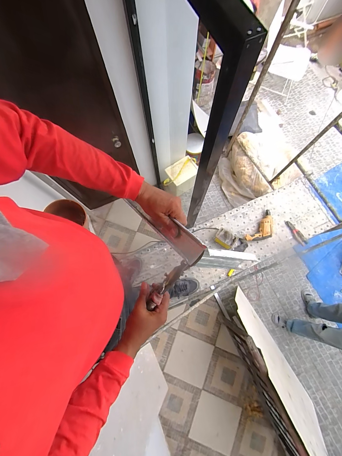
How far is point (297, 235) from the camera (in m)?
1.389
